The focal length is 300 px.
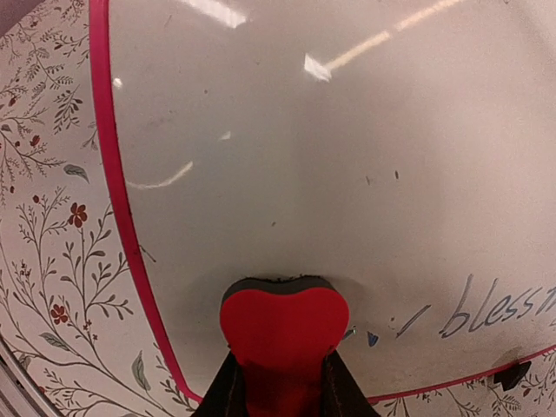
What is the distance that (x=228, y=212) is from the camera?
84mm

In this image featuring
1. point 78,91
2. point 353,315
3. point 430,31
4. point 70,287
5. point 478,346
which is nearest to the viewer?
point 430,31

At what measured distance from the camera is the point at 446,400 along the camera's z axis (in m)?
0.171

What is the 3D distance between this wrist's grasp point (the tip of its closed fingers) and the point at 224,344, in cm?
3.3

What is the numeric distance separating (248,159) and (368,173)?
3.3 cm

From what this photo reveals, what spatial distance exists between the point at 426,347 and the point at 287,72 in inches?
5.50

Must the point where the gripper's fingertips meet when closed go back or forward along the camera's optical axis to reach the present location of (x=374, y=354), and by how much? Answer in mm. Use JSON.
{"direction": "forward", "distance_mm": 32}

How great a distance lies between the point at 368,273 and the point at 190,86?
8.1 centimetres

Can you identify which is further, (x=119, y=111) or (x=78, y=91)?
(x=78, y=91)

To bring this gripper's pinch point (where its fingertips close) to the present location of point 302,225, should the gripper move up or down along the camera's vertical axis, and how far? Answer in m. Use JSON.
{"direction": "up", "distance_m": 0.047}

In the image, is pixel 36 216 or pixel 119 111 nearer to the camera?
pixel 119 111

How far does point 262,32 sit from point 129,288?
181 mm

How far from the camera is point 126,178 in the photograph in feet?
0.254

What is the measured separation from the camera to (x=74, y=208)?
7.49 inches

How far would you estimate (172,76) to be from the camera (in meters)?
0.065

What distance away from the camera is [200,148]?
0.245ft

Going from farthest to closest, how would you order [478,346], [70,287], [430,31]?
[70,287] > [478,346] > [430,31]

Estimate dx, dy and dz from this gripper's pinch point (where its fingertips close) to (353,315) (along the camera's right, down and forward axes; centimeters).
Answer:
(2.8, -1.0, 1.5)

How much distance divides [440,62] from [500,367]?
0.724 ft

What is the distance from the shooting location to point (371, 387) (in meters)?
0.144

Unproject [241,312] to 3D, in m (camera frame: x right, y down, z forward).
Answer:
(-0.010, 0.029, 0.079)

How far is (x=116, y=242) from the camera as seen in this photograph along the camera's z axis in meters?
0.187

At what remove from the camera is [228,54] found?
63 millimetres

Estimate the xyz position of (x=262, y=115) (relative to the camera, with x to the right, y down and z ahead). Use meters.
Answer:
(-0.004, -0.023, 0.071)

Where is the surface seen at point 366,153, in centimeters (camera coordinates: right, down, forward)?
(2.3, -1.4, 7.7)

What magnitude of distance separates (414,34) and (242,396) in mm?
115
